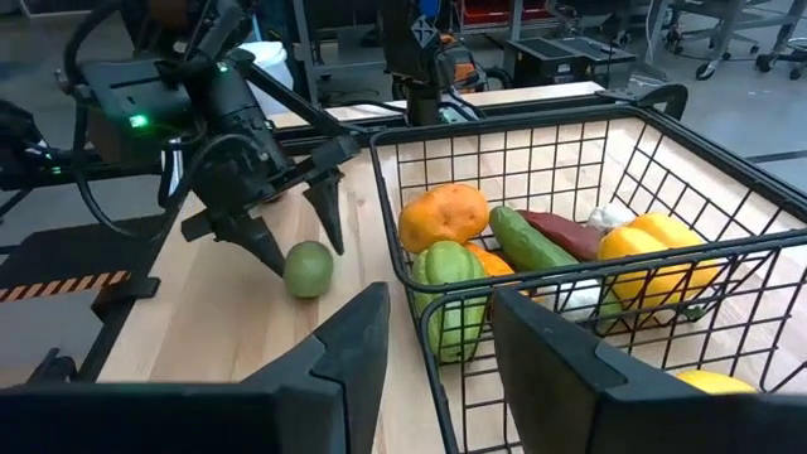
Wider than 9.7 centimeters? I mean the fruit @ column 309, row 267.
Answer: nope
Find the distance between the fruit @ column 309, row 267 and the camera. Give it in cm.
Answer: The camera is 38.0 centimeters from the fruit @ column 309, row 267.
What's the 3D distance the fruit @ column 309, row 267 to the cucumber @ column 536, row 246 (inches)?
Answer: Roughly 8.3 inches.
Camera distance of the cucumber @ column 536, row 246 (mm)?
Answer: Around 375 millimeters.
